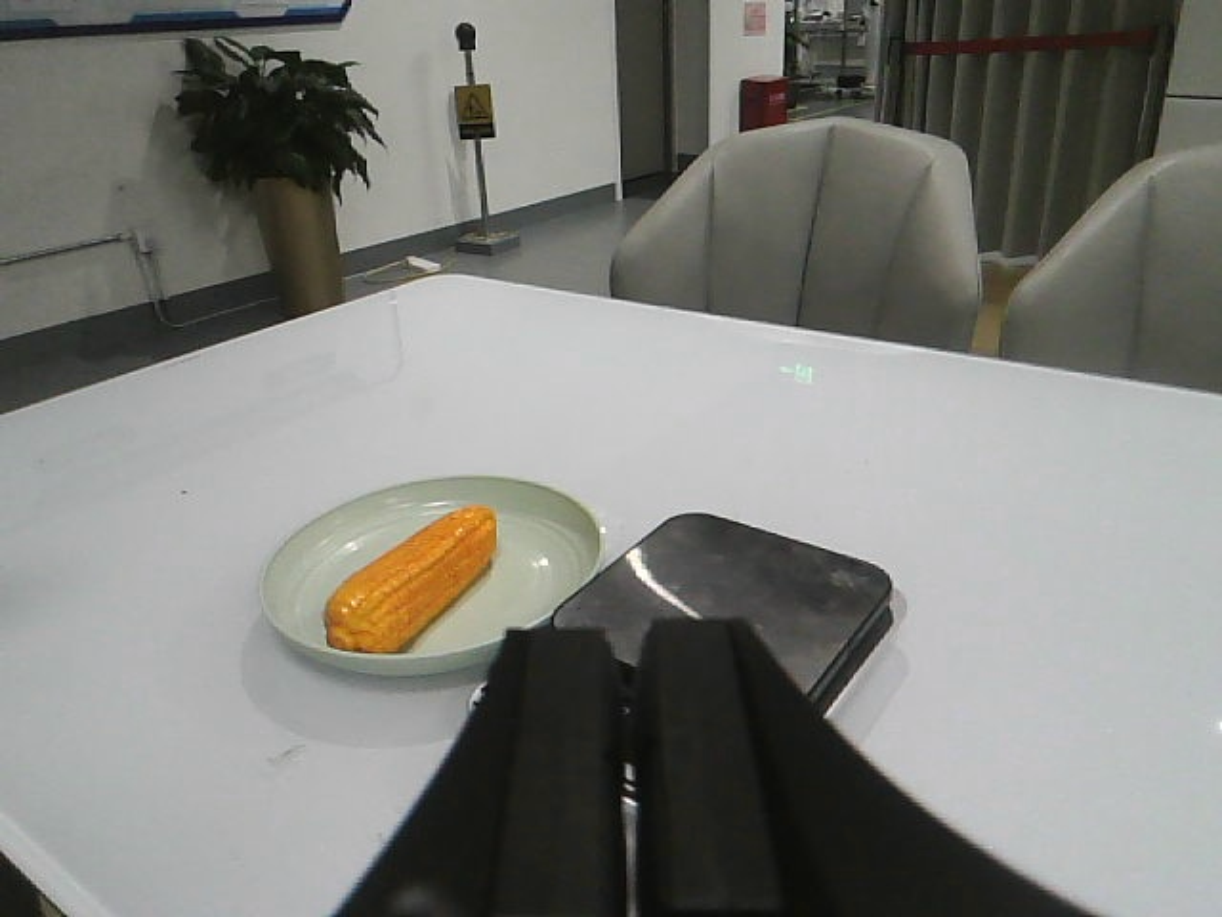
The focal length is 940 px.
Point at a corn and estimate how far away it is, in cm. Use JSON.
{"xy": [379, 610], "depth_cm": 48.2}
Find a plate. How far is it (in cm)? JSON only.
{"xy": [548, 539], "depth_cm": 59.6}
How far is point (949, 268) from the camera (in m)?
1.066
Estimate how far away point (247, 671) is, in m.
0.507
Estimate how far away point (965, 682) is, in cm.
46.7
